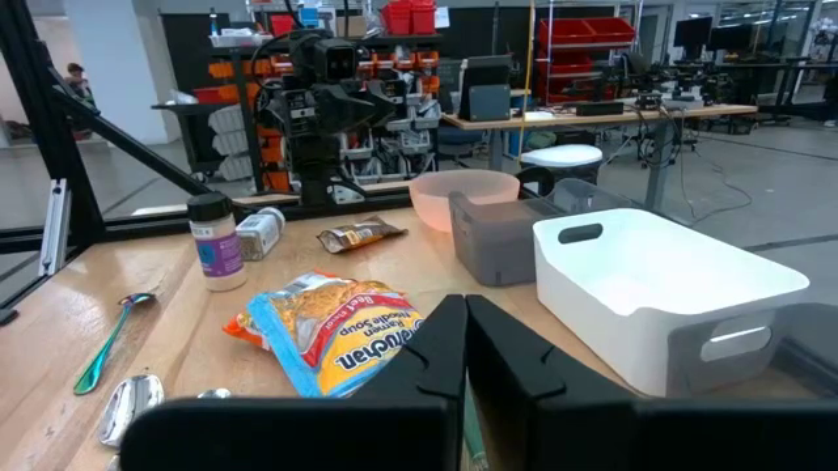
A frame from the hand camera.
Is it accurate to tell a viewer of this photo that the packet at pixel (x=335, y=322) sits on the left side of the jar at pixel (x=207, y=207)? -> no
Would 'it's to the right of the jar at pixel (x=207, y=207)' be a correct hint for locating the packet at pixel (x=335, y=322) in this photo? -> yes
